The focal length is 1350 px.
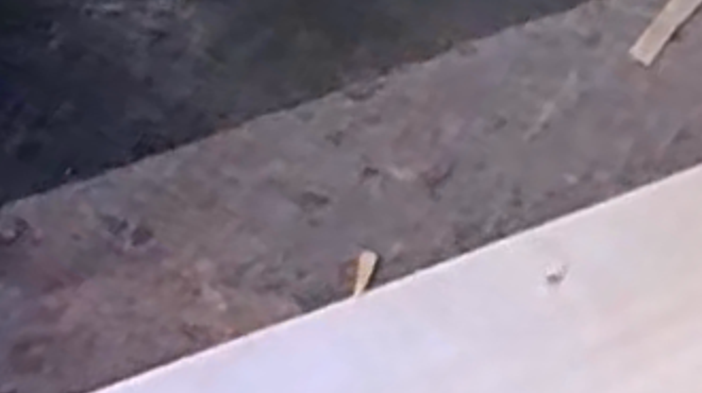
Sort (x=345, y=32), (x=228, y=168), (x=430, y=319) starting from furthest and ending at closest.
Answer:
(x=345, y=32) > (x=228, y=168) > (x=430, y=319)

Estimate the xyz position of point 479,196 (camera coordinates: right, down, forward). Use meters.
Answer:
(0.088, 0.000, 0.924)

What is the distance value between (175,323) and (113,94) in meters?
1.375

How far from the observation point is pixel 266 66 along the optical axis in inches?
89.35

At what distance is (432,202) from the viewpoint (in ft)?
3.016

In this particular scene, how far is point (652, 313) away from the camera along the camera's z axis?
2.460 ft

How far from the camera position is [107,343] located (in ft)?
2.760

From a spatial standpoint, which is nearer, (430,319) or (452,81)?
(430,319)

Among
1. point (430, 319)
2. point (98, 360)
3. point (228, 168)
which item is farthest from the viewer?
point (228, 168)

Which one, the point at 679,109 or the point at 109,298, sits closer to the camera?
the point at 109,298

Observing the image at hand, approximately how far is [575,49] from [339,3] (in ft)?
4.591

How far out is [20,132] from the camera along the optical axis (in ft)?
7.074

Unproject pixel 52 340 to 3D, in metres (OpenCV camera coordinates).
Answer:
(-0.181, 0.087, 0.838)

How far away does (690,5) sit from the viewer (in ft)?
3.536

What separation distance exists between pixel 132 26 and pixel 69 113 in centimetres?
19.6

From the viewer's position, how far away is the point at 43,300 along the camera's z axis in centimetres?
85.4

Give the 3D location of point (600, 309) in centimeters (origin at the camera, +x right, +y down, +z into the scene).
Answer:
(14.0, 6.3, 75.2)

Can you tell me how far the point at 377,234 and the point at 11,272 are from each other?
9.21 inches

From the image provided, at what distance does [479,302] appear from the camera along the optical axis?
2.455ft

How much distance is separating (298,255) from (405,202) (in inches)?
3.35

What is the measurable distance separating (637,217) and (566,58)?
0.253m

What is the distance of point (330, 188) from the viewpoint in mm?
926

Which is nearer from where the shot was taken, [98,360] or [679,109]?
[98,360]
